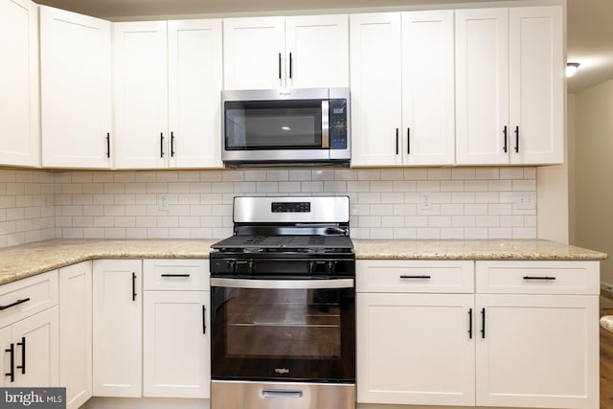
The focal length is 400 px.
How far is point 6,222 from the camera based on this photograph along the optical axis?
7.77ft

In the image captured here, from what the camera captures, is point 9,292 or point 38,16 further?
point 38,16

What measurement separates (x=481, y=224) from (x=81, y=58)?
8.59 feet

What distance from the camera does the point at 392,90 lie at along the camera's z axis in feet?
7.57

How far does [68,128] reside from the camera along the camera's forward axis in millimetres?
2248

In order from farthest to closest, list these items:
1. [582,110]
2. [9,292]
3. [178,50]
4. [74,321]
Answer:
[582,110] → [178,50] → [74,321] → [9,292]

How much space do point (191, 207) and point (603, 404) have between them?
9.01 ft

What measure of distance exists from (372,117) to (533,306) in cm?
130

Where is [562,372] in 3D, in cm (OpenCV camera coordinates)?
(127, 83, 198)

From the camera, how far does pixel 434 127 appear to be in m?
2.29

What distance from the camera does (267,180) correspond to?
265 cm

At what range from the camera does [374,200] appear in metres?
2.62

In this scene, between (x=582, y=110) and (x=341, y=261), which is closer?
(x=341, y=261)

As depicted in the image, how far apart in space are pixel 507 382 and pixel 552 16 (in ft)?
6.55

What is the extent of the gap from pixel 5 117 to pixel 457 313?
2.45 metres

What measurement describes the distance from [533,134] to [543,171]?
40cm

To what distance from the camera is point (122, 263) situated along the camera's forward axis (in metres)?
2.12

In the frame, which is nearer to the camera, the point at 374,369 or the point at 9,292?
the point at 9,292

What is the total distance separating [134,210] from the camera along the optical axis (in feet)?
8.96

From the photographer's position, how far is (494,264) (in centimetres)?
201

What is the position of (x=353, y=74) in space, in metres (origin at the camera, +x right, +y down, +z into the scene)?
(0.27, -0.75, 2.31)

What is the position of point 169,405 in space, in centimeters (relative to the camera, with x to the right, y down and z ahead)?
(-75, 110, 219)

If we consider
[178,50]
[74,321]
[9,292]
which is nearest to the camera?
[9,292]
